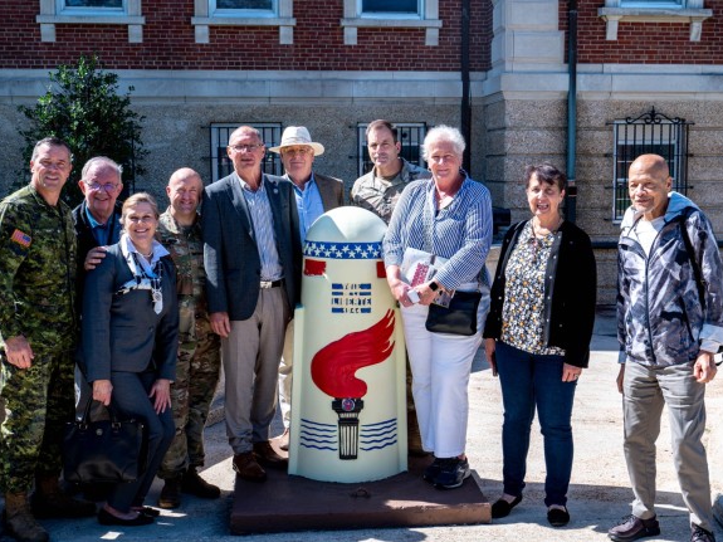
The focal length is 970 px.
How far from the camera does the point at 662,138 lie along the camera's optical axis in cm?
1431

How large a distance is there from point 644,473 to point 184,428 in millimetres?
2573

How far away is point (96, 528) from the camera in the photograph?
5220 mm

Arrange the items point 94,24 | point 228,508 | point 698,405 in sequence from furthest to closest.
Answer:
point 94,24, point 228,508, point 698,405

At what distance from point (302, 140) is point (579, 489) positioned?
277 centimetres

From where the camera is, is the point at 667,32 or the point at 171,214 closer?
the point at 171,214

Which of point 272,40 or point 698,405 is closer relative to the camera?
point 698,405

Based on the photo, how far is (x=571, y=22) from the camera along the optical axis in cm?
1358

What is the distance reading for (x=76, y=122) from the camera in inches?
496

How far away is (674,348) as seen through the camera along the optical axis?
474cm

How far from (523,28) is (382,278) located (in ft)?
28.7

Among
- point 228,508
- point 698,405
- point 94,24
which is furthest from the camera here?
point 94,24

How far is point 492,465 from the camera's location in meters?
6.43

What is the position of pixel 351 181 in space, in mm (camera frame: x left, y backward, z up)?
(150, -14507, 1329)

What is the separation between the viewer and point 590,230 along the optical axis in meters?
14.1

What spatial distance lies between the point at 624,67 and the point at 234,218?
9.78 meters

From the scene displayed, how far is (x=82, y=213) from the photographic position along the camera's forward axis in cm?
545

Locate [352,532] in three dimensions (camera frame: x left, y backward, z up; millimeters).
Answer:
(47, -5211, -1399)

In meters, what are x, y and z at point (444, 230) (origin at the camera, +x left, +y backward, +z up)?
(-0.46, -5.45, 0.23)

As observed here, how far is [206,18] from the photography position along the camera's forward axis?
45.8ft

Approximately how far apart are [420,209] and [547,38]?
8799 millimetres

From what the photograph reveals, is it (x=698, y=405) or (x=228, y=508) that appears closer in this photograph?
(x=698, y=405)

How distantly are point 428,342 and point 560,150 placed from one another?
8.89 metres
